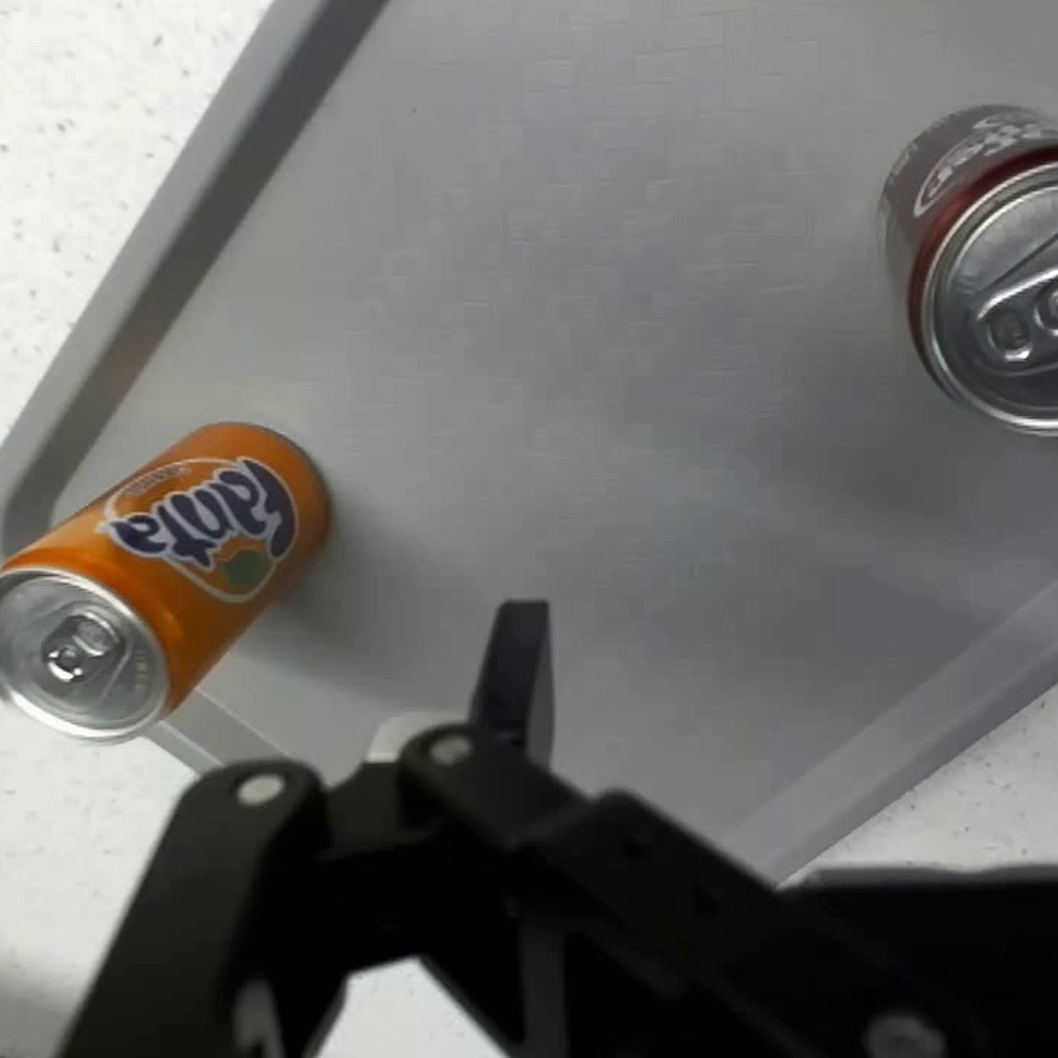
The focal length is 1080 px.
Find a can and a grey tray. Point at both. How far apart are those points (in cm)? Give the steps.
Can: at (116, 607), depth: about 27.0 cm
Grey tray: at (507, 274), depth: about 33.6 cm
Difference in the image plane: about 13.4 cm
Depth difference = 33.6 - 27.0 = 6.6 cm
Distance = sqrt(difference in the image plane^2 + depth difference^2) = sqrt(13.4^2 + 6.6^2) = 14.9 cm
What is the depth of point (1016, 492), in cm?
33.5
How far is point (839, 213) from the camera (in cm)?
31.5
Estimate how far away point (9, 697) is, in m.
0.280
